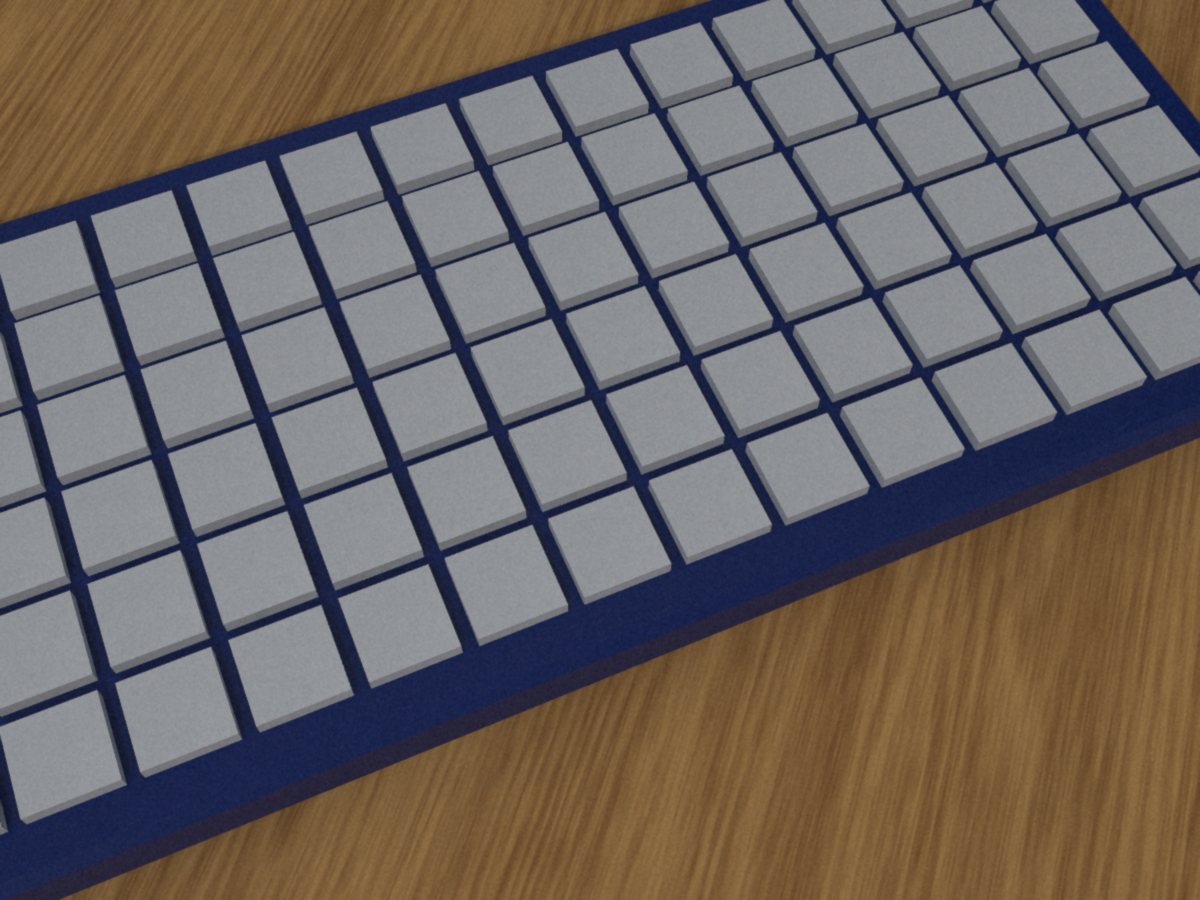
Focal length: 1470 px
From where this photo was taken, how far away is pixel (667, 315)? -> 277 mm
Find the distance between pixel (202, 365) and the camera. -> 268 mm
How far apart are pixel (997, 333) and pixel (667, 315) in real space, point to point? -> 61 mm
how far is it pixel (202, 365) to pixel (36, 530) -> 41 mm
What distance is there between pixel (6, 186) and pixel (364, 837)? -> 161 mm
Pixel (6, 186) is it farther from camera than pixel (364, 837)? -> Yep
